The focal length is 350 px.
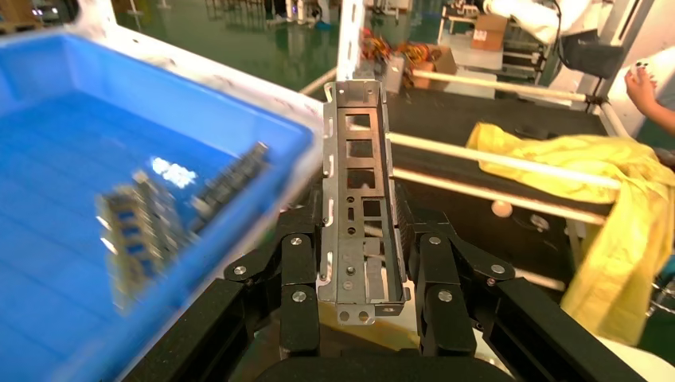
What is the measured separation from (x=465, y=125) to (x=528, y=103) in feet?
1.65

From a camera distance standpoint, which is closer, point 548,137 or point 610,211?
point 610,211

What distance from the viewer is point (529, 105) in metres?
1.61

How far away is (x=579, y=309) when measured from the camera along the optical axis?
1075 millimetres

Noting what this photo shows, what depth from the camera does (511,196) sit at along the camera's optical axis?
1021mm

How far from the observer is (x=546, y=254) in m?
1.37

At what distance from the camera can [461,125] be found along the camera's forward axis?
1347mm

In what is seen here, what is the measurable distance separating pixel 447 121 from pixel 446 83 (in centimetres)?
38.9

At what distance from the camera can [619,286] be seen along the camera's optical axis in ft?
3.27

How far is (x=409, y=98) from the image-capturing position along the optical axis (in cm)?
145.8

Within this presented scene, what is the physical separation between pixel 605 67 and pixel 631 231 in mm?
1339

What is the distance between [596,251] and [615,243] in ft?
0.17

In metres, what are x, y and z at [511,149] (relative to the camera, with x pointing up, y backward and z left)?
(0.156, -1.170, -0.587)

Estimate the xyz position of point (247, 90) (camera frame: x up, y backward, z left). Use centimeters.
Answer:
(18.3, -60.4, 15.8)

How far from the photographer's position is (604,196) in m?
0.95

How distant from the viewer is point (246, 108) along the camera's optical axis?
0.41 m

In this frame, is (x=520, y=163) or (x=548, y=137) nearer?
(x=520, y=163)

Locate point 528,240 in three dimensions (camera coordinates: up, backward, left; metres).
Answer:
(-0.186, -1.411, -0.778)

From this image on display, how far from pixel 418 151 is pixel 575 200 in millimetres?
472

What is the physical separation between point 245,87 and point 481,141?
903 millimetres
